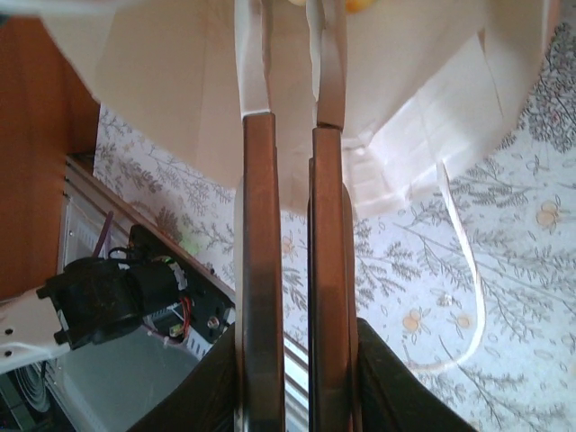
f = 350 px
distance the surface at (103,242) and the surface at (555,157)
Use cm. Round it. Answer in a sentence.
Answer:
It's about 58 centimetres.
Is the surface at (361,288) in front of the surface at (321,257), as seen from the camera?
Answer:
No
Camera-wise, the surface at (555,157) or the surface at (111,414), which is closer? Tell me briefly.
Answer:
Should be the surface at (555,157).
